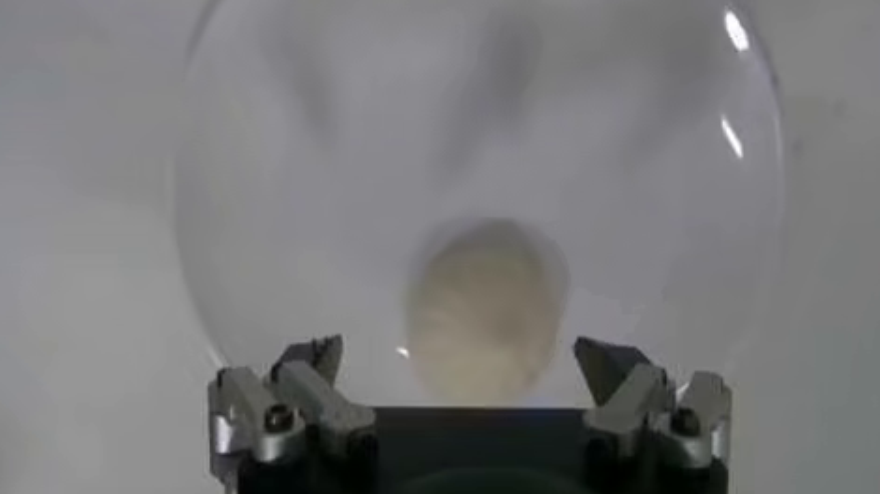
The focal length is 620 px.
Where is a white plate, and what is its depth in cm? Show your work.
Location: (476, 55)
Edge pixels: (188, 131), (777, 131)
Apparent size = 777 − 188 = 589 px
Physical size ≈ 30.3 cm
Depth = focal length × physical size ÷ apparent size = 620 × 30.3 ÷ 589 = 31.9 cm
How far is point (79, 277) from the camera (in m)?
0.302
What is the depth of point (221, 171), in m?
0.297
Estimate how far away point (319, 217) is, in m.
0.310
